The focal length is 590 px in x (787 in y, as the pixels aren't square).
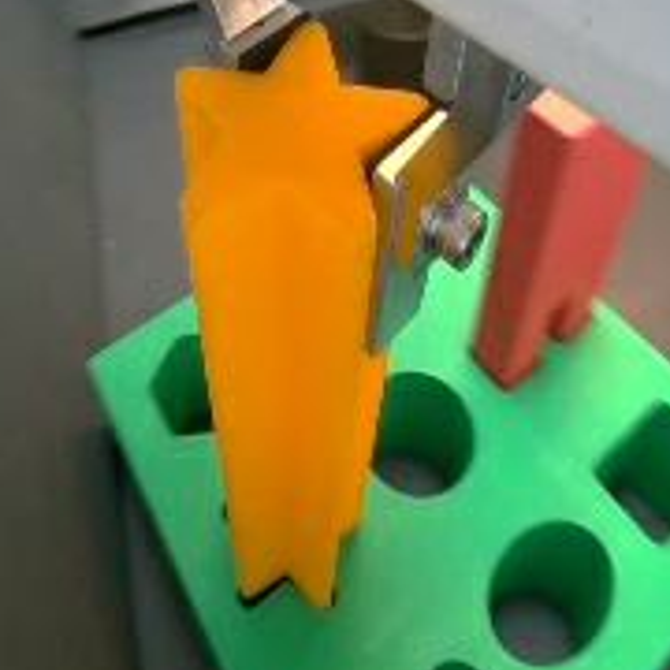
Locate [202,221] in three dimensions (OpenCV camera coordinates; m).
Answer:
(-0.027, -0.017, 0.118)

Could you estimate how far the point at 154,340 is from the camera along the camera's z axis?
29.3 centimetres

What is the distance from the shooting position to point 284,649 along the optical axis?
215 millimetres

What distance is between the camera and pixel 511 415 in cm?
27.4

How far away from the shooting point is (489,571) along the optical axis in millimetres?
234

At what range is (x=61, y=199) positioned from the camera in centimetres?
39.0

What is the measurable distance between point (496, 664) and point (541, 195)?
0.434 ft

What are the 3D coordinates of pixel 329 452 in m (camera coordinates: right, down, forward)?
(-0.002, 0.025, 0.162)

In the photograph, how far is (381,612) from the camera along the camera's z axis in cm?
22.4

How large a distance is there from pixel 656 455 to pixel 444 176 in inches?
8.96

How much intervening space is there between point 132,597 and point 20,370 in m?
0.10

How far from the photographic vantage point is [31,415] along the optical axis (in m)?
0.28

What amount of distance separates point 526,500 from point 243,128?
0.18 meters

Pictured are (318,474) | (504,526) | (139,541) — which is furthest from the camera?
(139,541)

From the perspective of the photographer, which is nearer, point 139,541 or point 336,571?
point 336,571

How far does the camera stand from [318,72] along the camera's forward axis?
132 mm

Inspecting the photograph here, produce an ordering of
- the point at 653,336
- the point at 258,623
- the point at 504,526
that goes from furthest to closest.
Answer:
1. the point at 653,336
2. the point at 504,526
3. the point at 258,623

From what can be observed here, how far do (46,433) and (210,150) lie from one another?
0.20 meters

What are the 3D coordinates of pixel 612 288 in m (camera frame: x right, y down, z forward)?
(0.177, -0.022, 0.391)

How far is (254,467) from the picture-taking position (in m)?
0.17

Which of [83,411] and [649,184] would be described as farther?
[649,184]

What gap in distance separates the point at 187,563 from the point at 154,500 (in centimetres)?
2.8

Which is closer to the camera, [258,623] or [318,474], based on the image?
[318,474]
